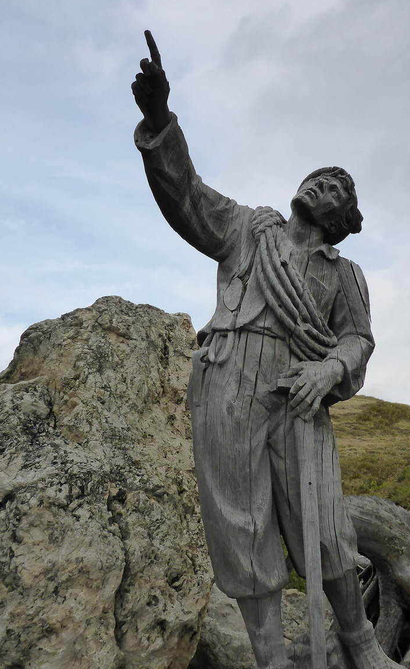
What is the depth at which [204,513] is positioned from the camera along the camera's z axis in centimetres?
265

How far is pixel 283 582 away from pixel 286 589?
2.89 meters

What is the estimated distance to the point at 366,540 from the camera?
4.61 m

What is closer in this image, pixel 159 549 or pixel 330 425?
pixel 330 425

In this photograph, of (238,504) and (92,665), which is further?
(92,665)

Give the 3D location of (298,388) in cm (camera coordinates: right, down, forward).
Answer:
(42, 25, 254)

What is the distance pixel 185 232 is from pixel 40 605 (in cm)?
237

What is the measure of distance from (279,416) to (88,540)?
1.71 meters

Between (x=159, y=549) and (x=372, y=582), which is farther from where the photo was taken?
(x=372, y=582)

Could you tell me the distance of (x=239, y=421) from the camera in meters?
2.58

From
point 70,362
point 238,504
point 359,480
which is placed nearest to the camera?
point 238,504

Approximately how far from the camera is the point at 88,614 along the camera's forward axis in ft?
11.2

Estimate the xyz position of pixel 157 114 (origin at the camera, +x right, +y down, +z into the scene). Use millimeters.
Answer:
(-212, -991, 2559)

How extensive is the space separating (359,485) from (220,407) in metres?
4.75

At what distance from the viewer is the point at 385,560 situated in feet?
15.0

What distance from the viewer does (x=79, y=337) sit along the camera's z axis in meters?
4.38

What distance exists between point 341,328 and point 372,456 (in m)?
4.79

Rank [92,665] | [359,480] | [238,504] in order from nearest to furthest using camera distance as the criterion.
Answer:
1. [238,504]
2. [92,665]
3. [359,480]

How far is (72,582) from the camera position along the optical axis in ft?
11.3

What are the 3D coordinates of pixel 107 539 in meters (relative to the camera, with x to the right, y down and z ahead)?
(-0.64, 1.34, 3.63)

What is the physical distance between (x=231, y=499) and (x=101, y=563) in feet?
4.67

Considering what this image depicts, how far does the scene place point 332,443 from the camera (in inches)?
106

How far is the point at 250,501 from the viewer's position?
2542 mm
